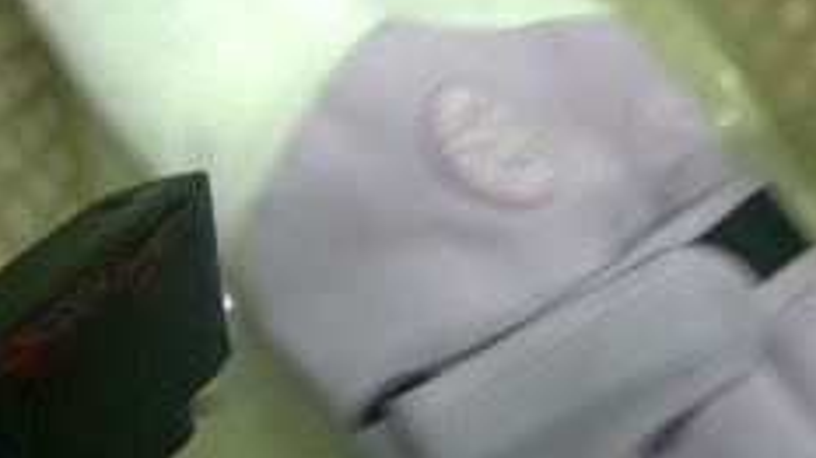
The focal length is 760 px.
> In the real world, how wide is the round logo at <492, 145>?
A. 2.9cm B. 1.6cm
A
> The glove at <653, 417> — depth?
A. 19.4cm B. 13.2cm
B
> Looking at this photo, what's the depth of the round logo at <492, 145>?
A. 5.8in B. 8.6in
A
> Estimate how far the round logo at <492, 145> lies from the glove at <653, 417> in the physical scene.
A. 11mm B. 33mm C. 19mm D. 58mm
D
